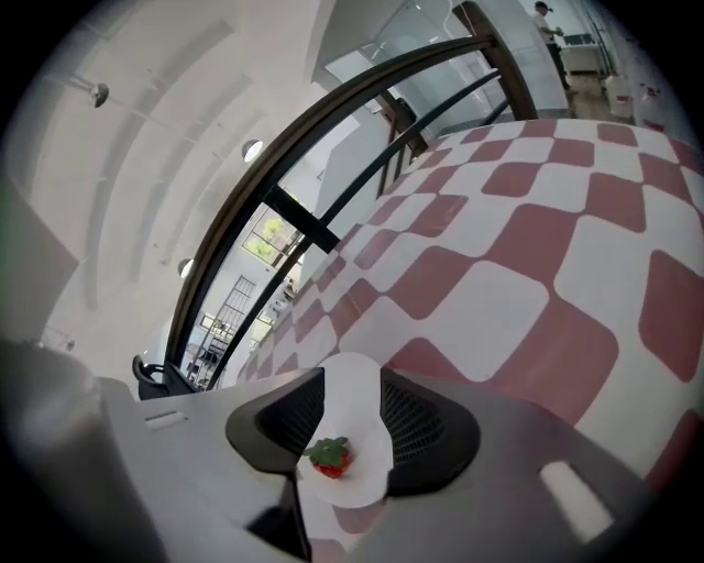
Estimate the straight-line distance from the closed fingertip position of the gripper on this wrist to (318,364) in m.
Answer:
0.129

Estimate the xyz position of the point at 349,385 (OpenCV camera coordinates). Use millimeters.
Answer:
(-4, 107, 160)

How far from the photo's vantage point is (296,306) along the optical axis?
1.248 ft

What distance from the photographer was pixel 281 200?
385 millimetres

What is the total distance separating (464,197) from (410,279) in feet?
0.454

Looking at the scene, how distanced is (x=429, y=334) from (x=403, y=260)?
106 mm

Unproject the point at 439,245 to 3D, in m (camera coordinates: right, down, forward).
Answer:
(0.100, -0.044, 0.176)

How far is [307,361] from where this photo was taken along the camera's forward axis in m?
0.235

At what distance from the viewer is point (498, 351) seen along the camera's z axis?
0.087 m

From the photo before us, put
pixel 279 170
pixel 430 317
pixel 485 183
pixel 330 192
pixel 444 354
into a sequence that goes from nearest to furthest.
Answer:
pixel 444 354
pixel 430 317
pixel 485 183
pixel 279 170
pixel 330 192

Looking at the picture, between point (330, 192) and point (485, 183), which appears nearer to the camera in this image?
point (485, 183)

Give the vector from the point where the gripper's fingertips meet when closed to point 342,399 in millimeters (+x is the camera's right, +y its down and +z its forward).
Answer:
(-4, 69, 48)

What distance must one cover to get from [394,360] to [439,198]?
0.763 ft

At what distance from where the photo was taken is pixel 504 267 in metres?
0.110

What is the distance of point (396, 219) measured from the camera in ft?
0.896

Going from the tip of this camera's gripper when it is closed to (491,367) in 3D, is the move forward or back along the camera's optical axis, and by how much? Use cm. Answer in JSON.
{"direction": "back", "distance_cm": 2.1}

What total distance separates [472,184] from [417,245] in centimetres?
12.5

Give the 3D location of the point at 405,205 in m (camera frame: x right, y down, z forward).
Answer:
(0.096, -0.144, 0.278)

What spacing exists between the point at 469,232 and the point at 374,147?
2.161 meters

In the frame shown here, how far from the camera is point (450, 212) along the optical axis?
0.188 metres

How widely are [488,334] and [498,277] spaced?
4.9 cm

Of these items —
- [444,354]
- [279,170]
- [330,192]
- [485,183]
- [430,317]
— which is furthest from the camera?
[330,192]

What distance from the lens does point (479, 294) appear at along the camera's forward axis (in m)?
0.118

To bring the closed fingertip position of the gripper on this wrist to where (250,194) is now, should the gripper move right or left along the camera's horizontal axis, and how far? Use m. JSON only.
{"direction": "left", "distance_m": 0.242}

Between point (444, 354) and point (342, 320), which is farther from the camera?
point (342, 320)

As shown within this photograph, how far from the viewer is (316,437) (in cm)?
14.6

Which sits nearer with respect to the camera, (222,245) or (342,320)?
(342,320)
